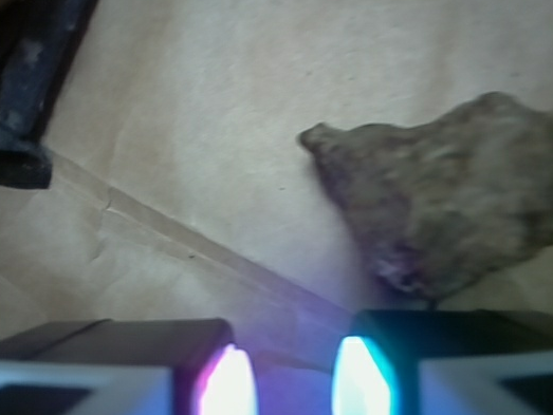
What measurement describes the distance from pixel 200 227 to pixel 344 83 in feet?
0.14

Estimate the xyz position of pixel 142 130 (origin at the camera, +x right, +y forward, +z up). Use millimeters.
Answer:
(-31, 80, 18)

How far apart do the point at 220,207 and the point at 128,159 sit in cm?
2.5

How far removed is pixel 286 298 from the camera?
75mm

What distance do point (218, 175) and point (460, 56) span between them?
0.06 meters

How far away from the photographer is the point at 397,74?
0.235 ft

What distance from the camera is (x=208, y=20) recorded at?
78 mm

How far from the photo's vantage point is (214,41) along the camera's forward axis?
7.7 cm

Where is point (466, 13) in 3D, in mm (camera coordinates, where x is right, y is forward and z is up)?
(39, 69, 40)

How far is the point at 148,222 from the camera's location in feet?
0.26

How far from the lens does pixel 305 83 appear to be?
7.4 cm

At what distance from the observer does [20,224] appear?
8.6 cm

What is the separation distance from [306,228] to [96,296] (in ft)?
0.18

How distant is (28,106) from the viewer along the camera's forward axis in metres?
0.08

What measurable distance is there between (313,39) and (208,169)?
3.6 cm

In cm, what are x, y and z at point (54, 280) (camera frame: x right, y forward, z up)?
(-5.6, 8.5, -1.8)

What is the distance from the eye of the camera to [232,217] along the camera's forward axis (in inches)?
3.03
